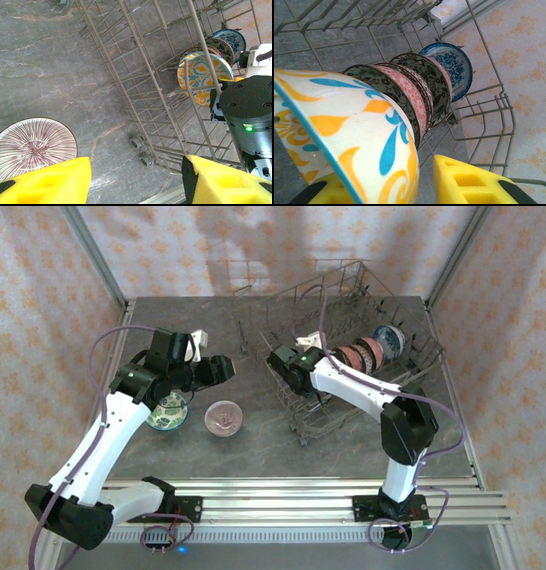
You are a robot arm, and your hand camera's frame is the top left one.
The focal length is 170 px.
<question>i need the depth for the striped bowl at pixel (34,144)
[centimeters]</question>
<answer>27.0</answer>
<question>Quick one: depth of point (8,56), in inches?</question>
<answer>10.6</answer>
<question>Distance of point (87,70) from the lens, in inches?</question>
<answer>13.7</answer>
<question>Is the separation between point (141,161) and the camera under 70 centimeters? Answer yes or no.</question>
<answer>Yes</answer>
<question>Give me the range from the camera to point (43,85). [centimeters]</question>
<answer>29.7</answer>
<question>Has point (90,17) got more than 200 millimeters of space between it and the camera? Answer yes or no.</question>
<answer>Yes</answer>
